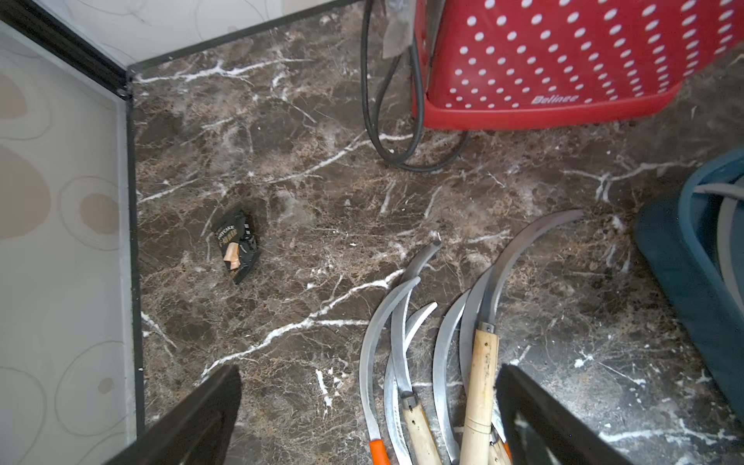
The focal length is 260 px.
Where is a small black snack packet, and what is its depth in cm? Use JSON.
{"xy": [231, 229], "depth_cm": 31.6}
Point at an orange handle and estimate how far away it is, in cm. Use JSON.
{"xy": [378, 446], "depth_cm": 27.5}
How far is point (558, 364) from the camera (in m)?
0.273
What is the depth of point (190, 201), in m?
0.355
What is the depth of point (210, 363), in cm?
31.6
